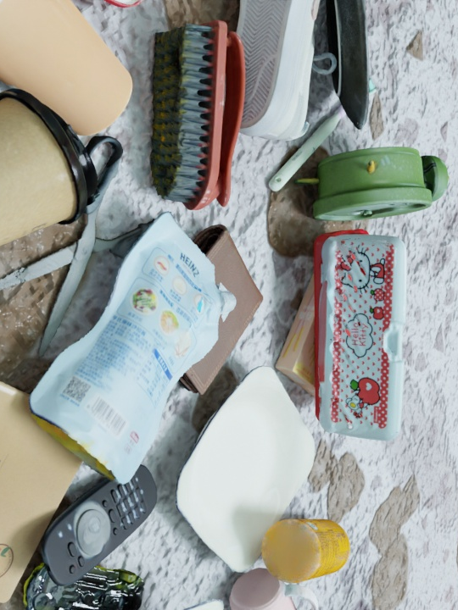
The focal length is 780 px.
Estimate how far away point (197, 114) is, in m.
0.597
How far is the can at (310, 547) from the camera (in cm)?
78.6
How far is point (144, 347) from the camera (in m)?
0.574
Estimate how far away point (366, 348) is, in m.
0.718
